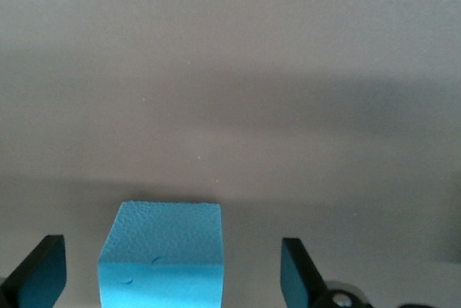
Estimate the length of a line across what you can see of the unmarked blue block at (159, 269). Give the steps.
Physical size: about 5.7 cm
Edge pixels: (98, 269), (223, 269)
Apparent size = 223 - 98 = 125 px
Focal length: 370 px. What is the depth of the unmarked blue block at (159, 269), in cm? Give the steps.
Distance from the camera = focal length * physical size / apparent size = 370 * 5.7 / 125 = 16.9 cm
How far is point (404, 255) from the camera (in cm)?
22.7
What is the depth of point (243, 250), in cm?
22.6
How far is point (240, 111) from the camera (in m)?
0.205
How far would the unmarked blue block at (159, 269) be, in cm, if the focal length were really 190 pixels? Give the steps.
Distance from the camera = focal length * physical size / apparent size = 190 * 5.7 / 125 = 8.7 cm
